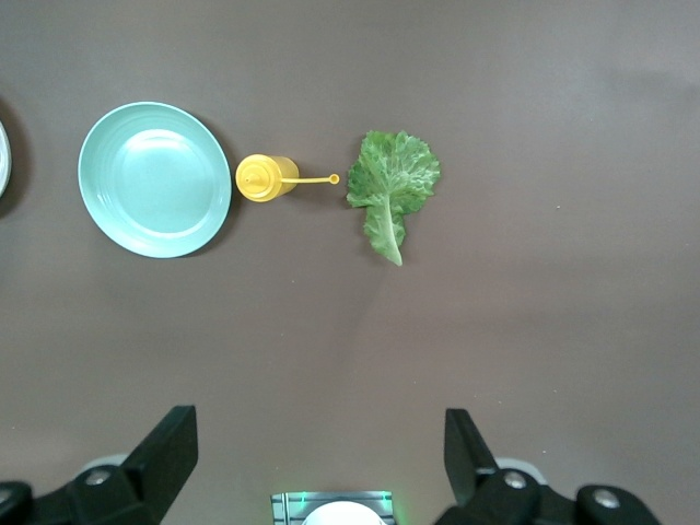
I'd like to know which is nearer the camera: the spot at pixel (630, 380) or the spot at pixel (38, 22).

spot at pixel (38, 22)

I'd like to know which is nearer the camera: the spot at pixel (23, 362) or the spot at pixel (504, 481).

spot at pixel (504, 481)

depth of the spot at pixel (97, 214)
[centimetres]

55.6

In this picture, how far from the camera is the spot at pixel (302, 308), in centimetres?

61.1

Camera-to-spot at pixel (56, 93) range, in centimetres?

54.4

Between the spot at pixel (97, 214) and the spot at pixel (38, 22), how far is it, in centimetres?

24.4

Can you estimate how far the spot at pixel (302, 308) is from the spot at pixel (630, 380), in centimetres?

50.7

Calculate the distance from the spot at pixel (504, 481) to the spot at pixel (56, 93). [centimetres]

66.9

